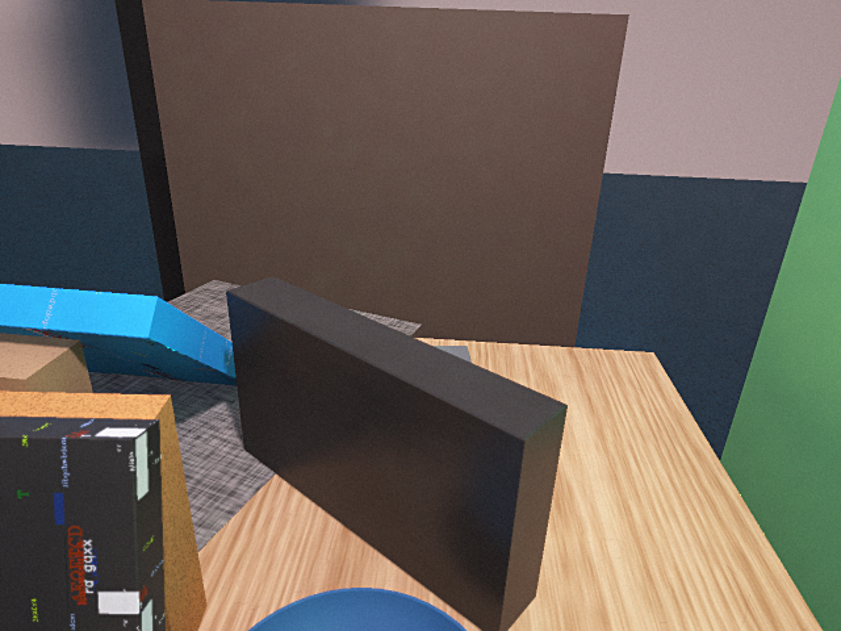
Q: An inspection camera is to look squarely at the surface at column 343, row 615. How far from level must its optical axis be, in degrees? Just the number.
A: 37
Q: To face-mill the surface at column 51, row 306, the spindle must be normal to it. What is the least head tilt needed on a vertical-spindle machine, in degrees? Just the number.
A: 49
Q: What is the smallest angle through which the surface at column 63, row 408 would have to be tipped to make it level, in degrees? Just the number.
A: 0
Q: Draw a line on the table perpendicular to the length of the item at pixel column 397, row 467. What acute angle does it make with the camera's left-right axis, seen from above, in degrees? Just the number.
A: 50
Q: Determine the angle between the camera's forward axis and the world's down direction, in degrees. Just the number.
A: 65
